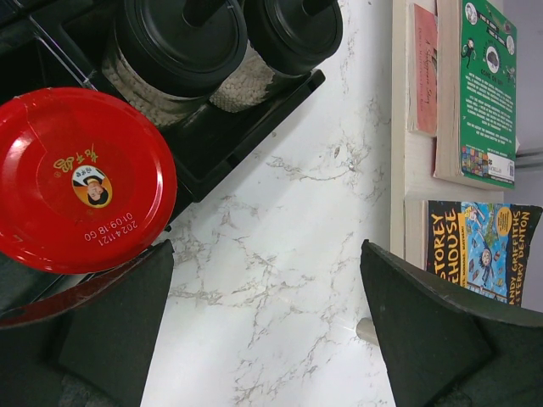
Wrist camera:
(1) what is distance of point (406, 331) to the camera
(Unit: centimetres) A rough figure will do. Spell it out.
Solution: Ten centimetres.
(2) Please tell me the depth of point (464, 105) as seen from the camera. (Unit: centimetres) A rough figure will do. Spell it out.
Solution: Thirty-two centimetres.
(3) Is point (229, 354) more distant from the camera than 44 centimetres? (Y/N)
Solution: N.
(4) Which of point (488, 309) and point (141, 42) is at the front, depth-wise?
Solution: Point (488, 309).
